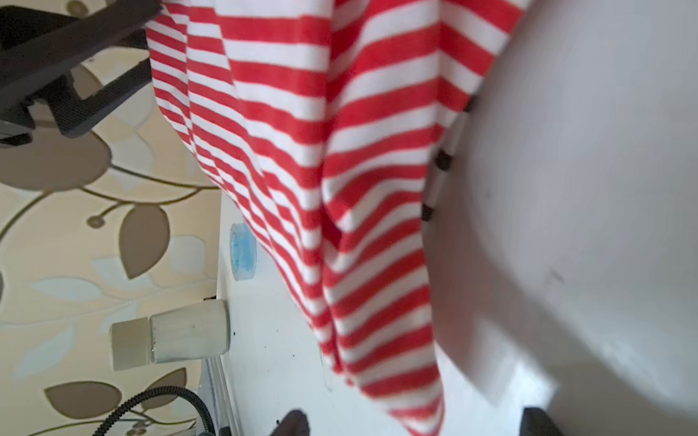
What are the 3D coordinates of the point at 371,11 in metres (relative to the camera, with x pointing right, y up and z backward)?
(0.005, 0.041, -0.080)

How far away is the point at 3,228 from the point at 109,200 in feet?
0.339

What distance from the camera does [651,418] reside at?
6.7cm

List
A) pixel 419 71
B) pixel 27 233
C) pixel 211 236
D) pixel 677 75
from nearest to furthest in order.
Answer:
pixel 677 75 < pixel 419 71 < pixel 27 233 < pixel 211 236

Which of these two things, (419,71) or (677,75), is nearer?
(677,75)

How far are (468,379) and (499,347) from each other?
0.018 metres

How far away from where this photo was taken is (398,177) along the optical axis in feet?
0.303

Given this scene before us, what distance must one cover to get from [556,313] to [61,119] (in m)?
0.302

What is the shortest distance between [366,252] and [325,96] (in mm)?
37

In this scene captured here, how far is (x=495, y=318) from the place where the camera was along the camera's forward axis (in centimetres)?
10.3

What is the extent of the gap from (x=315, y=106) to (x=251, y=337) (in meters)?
0.334

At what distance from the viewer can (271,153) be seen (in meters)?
0.103

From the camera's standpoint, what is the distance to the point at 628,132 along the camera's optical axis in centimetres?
6.6

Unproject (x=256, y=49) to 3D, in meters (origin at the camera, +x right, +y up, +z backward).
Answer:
(-0.021, 0.038, -0.096)

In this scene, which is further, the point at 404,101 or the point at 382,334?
the point at 382,334

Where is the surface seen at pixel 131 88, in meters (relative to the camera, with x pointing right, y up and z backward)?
(-0.141, 0.081, -0.277)

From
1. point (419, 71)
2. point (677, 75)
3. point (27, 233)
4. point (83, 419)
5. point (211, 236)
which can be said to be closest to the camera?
point (677, 75)

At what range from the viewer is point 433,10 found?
0.073 meters

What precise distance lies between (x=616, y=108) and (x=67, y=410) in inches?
32.00

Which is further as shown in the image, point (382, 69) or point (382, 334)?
point (382, 334)

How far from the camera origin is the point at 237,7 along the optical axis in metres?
0.096

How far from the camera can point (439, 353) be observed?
126mm

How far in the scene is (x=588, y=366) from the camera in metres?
0.078
